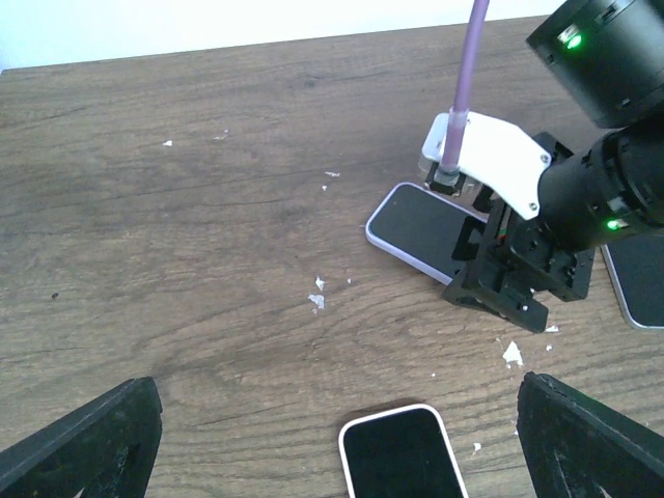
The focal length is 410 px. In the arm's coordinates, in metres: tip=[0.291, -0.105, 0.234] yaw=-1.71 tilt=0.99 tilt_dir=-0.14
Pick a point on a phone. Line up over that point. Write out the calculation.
Phone: pixel (397, 455)
Going straight down, the gripper lands at: (341, 468)
Gap right in the picture ≈ 0.038 m
Gap up in the picture ≈ 0.007 m
Picture right, in the arm's axes = (cos(yaw), sin(yaw)) = (cos(-1.71), sin(-1.71)) = (-0.139, -0.990)
Picture up, in the arm's axes = (-sin(yaw), cos(yaw)) = (0.990, -0.139)
Move = gap right * picture right + gap up * picture up = 0.038 * (-0.139, -0.990) + 0.007 * (0.990, -0.139) = (0.002, -0.039) m
New position = tip + move = (0.291, -0.105) + (0.002, -0.039) = (0.293, -0.144) m
Distance to move = sqrt(0.002^2 + (-0.039)^2) = 0.039 m
Lined up before moving (within 0.02 m)? 0.039 >= 0.02, so no
